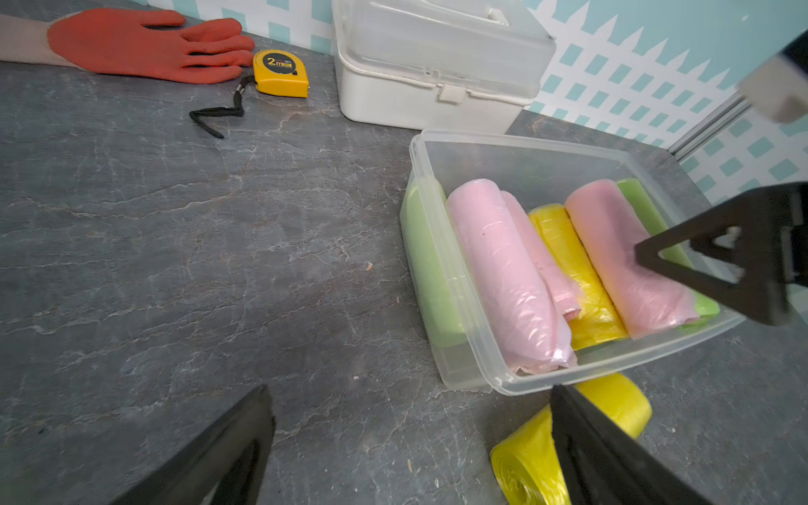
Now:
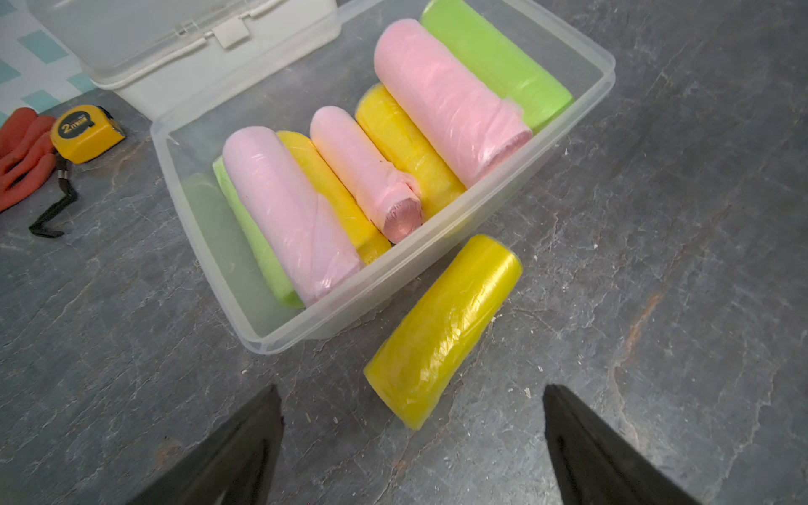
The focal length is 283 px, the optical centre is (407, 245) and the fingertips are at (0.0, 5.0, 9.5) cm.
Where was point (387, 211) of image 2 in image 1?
[563, 311]
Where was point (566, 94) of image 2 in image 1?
[716, 308]
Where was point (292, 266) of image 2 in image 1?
[523, 319]
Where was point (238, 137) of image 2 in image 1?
[484, 182]
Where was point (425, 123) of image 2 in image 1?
[611, 265]
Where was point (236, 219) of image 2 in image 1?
[411, 232]
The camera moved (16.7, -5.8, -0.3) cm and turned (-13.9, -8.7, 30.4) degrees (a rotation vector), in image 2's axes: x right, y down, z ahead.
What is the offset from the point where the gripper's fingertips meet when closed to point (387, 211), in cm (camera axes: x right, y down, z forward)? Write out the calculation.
Same point in image 1: (563, 311)
Lens distortion: small
Corrected for the turn = (563, 311) rotated by (13.9, 8.7, -30.4) degrees = (620, 138)
Parallax in x = 620 − 387 = 233 px
Pixels from centre = 620 − 407 = 213 px
Depth = (focal length × move right − pixels from centre × move ahead) ÷ parallax = (283 × 16.7 − 213 × (-0.3)) ÷ 233 = (4726.1 − (-63.9)) ÷ 233 = 4790 ÷ 233 = 20.6 cm
Right of the camera ≈ -1.5 cm
Down from the camera ≈ -2.3 cm
From the fingertips = (right, down, depth) − fingertips = (-1.5, -2.3, 20.6) − (0.0, 5.0, 9.5) = (-1.5, -7.3, 11.1) cm
If I closed now, would that point be between the fingertips? no
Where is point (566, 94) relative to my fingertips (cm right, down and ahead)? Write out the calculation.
Same point in image 1: (716, 308)
Lens distortion: small
Corrected for the turn = (716, 308) rotated by (13.9, 8.7, -30.4) degrees = (816, 24)
Parallax in x = 816 − 566 = 250 px
Pixels from centre = 816 − 407 = 409 px
Depth = (focal length × move right − pixels from centre × move ahead) ÷ parallax = (283 × 16.7 − 409 × (-0.3)) ÷ 250 = (4726.1 − (-122.7)) ÷ 250 = 4848.8 ÷ 250 = 19.4 cm
Right of the camera ≈ 10.9 cm
Down from the camera ≈ -9.7 cm
From the fingertips = (right, down, depth) − fingertips = (10.9, -9.7, 19.4) − (0.0, 5.0, 9.5) = (10.9, -14.7, 9.9) cm
If I closed now, would that point be between the fingertips? no
